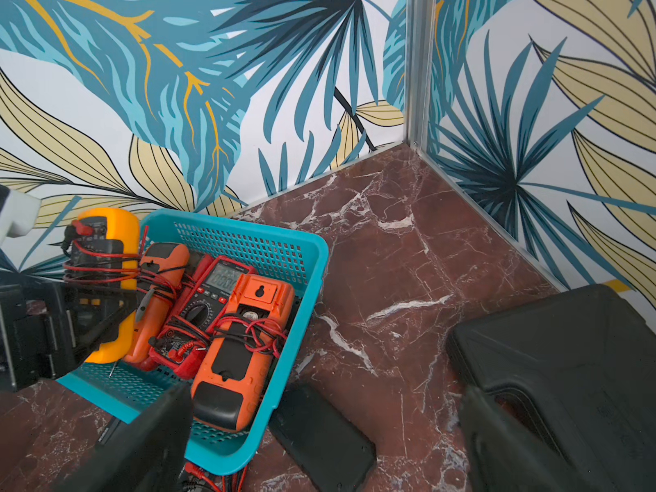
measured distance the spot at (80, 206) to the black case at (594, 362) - 78.8 centimetres
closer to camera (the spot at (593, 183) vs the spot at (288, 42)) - the spot at (593, 183)
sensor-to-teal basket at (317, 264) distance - 36.1 centimetres
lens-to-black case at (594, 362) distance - 28.4 centimetres
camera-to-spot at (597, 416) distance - 26.0 centimetres
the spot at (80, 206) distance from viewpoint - 50.9 centimetres
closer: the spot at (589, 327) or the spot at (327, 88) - the spot at (589, 327)
